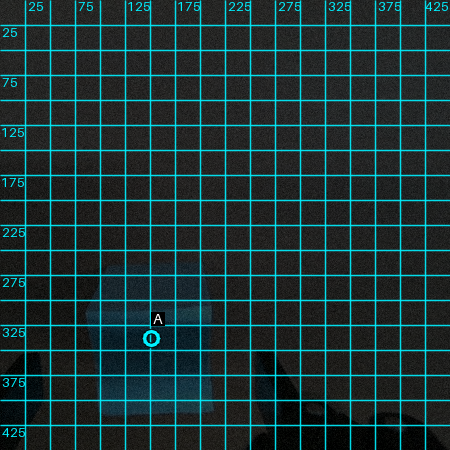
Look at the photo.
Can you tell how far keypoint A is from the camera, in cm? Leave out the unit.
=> 16
